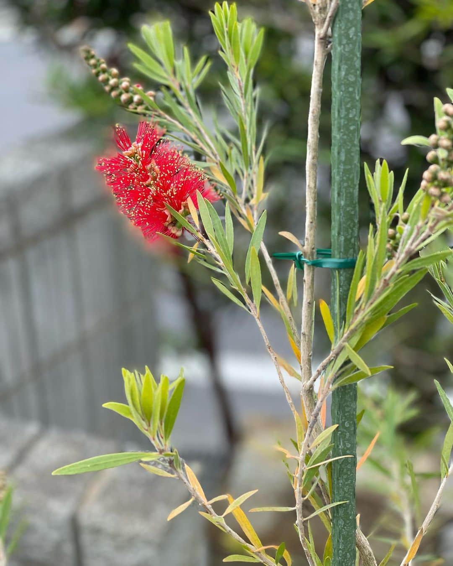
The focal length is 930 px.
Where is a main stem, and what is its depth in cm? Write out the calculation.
Location: (312, 216)
Endpoints: (306, 414), (318, 26)
Span in the image = √((318 - 306)² + (414 - 26)²) = 388 px
Physical span ≈ 21.6 cm
Distance from the camera = focal length × physical span / span in the image = 930 × 21.6 / 388 = 51.8 cm
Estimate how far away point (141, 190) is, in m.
0.529
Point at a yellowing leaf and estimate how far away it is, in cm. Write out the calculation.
Location: (245, 525)
Endpoints: (228, 494), (259, 546)
Span in the image = √((259 - 228)² + (546 - 494)²) = 61 px
Physical span ≈ 3.7 cm
Distance from the camera = focal length × physical span / span in the image = 930 × 3.7 / 61 = 56.4 cm
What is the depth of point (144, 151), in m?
0.528
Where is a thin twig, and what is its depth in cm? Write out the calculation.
Location: (221, 519)
Endpoints: (172, 468), (268, 565)
Span in the image = √((268 - 172)² + (565 - 468)²) = 136 px
Physical span ≈ 7.9 cm
Distance from the camera = focal length × physical span / span in the image = 930 × 7.9 / 136 = 54.0 cm
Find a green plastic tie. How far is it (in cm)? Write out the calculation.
Location: (319, 260)
Endpoints: (272, 255), (355, 263)
Span in the image = √((355 - 272)² + (263 - 255)²) = 83 px
Physical span ≈ 4.6 cm
Distance from the camera = focal length × physical span / span in the image = 930 × 4.6 / 83 = 51.5 cm
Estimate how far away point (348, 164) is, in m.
0.505
